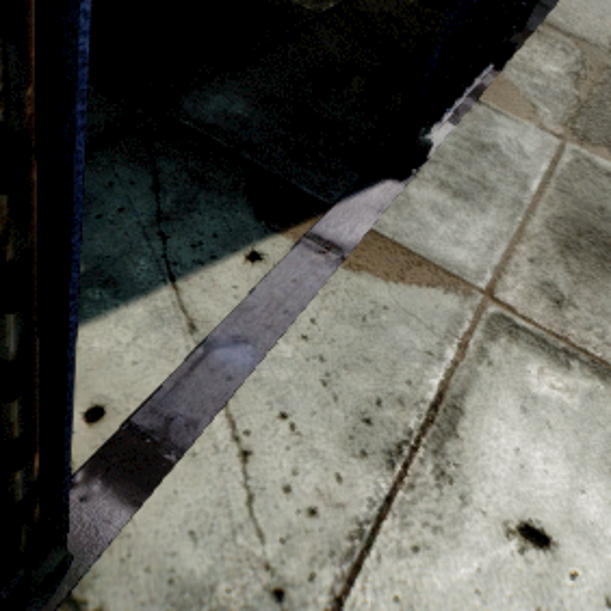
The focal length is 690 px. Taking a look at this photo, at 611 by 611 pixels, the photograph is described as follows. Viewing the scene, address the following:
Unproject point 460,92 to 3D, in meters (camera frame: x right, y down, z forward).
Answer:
(2.30, -3.16, 9.80)

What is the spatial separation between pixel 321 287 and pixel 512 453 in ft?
7.52

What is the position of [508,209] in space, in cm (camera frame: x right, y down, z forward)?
(255, -123, 845)

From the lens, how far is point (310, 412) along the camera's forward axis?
5826mm

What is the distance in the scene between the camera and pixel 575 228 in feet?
28.0

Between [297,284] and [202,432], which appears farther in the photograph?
[297,284]

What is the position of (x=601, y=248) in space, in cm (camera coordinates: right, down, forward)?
(370, -73, 838)

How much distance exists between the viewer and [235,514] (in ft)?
16.8

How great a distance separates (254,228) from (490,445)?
3099 mm

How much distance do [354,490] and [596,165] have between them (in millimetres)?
6747

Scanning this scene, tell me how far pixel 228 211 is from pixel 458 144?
3724mm

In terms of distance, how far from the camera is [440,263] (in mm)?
7456

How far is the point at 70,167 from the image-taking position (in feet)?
7.52

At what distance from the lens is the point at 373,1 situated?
11.8m

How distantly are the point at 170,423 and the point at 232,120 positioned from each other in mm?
4250

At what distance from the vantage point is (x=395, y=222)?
774 centimetres

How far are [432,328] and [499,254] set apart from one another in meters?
1.63

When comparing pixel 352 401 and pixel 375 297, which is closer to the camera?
pixel 352 401

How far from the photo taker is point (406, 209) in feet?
26.1

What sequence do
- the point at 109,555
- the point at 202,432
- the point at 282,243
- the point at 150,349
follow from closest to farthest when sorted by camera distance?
the point at 109,555 → the point at 202,432 → the point at 150,349 → the point at 282,243

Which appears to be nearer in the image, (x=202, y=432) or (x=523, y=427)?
(x=202, y=432)

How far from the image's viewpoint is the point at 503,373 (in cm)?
661

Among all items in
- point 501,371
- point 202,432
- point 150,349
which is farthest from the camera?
point 501,371
